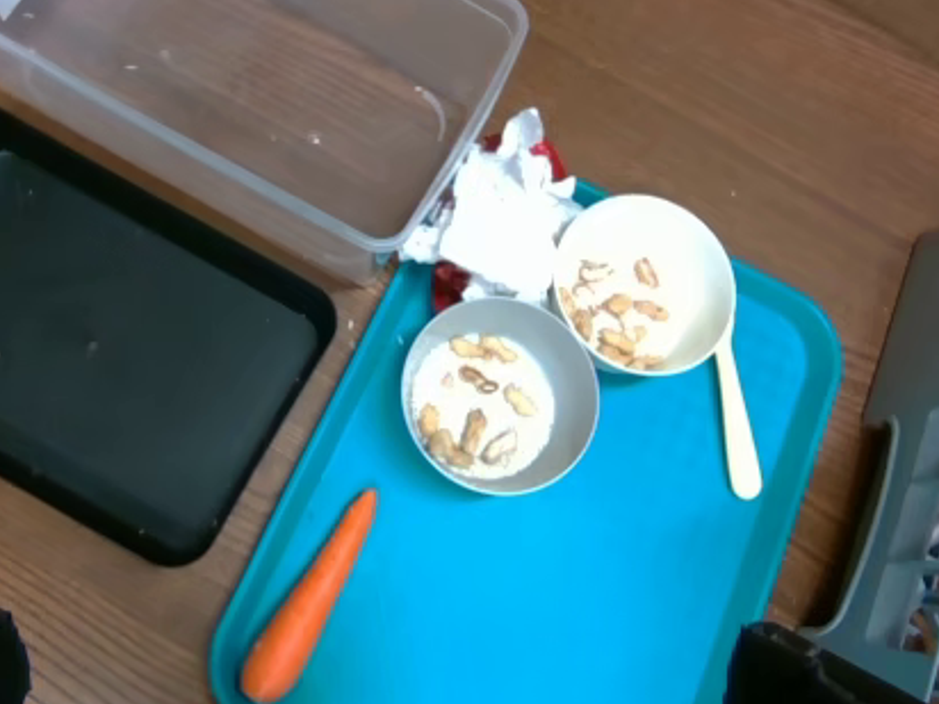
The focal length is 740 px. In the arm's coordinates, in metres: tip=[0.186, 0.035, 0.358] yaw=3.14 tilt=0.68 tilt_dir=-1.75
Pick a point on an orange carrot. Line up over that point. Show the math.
Orange carrot: at (288, 641)
Spot straight below the gripper: (289, 566)
Offset right in the image ≈ 0.000 m
Offset up in the image ≈ -0.040 m
Image right, in the arm's axes = (cos(yaw), sin(yaw)) = (cos(3.14), sin(3.14)) = (-1.000, 0.002)
Image up, in the arm's axes = (-sin(yaw), cos(yaw)) = (-0.002, -1.000)
Move = offset right × image right + offset up × image up = 0.000 × (-1.000, 0.002) + (-0.040) × (-0.002, -1.000) = (0.000, 0.040) m
Goal = tip + move = (0.186, 0.035) + (0.000, 0.040) = (0.186, 0.075) m
Length of the move = √(0.000² + 0.040²) = 0.040 m
Already lined up (within 0.02 m)? 0.040 ≥ 0.02, so no
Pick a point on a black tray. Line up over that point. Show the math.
Black tray: at (35, 310)
Spot straight below the gripper: (289, 566)
Offset right in the image ≈ -0.163 m
Offset up in the image ≈ 0.156 m
Image right, in the arm's axes = (cos(yaw), sin(yaw)) = (cos(3.14), sin(3.14)) = (-1.000, 0.002)
Image up, in the arm's axes = (-sin(yaw), cos(yaw)) = (-0.002, -1.000)
Move = offset right × image right + offset up × image up = -0.163 × (-1.000, 0.002) + 0.156 × (-0.002, -1.000) = (0.163, -0.156) m
Goal = tip + move = (0.186, 0.035) + (0.163, -0.156) = (0.349, -0.121) m
Length of the move = √(0.163² + (-0.156)²) = 0.226 m
Already lined up (within 0.02 m)? 0.226 ≥ 0.02, so no
